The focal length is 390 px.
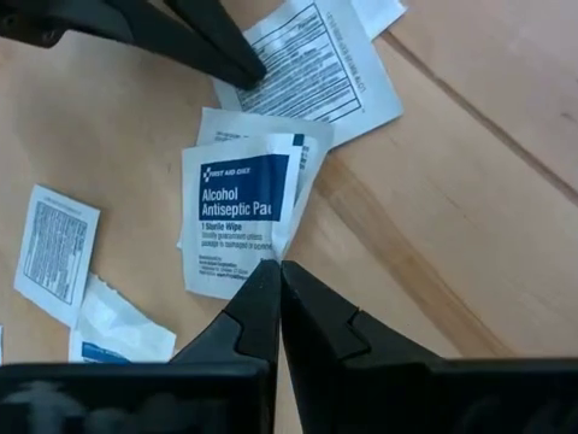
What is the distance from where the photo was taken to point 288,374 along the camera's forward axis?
12.2 centimetres

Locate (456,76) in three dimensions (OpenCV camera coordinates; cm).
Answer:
(4.4, -3.7, 10.8)

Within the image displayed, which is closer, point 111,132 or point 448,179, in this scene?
point 448,179

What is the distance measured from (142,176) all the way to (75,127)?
0.044m

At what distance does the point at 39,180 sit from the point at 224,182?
10.1cm

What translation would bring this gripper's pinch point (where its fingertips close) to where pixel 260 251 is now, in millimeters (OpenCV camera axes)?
(-8, -8, 8)

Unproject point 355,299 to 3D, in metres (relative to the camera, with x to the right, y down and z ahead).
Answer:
(0.019, 0.024, 0.116)

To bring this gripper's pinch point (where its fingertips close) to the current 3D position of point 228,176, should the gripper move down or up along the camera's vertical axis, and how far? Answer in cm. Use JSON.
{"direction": "up", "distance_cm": 3.1}

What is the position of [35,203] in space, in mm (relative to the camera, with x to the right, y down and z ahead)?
(-114, -6, 165)

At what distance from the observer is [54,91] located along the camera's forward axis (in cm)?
16.4

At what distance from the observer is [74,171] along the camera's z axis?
6.21 inches

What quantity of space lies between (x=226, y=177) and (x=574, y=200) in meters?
0.091

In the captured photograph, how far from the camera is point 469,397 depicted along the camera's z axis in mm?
38

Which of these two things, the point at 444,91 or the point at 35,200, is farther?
the point at 35,200

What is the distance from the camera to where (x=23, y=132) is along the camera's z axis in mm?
170

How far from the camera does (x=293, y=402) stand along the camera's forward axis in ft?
0.399

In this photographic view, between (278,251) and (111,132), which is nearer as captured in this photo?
(278,251)

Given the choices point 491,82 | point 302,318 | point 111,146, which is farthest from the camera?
point 111,146

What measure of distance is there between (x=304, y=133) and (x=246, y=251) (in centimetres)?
3.9

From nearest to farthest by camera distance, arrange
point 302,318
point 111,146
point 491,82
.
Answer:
point 302,318
point 491,82
point 111,146

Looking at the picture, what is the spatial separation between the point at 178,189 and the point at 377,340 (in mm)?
94

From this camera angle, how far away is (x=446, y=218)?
0.108m

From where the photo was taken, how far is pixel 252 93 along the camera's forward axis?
0.420 feet

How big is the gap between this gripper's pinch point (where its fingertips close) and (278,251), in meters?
0.010

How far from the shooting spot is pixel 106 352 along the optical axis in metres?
0.147

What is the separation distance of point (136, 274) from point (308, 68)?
96 mm

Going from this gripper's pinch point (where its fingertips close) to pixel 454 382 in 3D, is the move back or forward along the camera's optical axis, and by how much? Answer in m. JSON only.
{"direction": "back", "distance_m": 0.072}
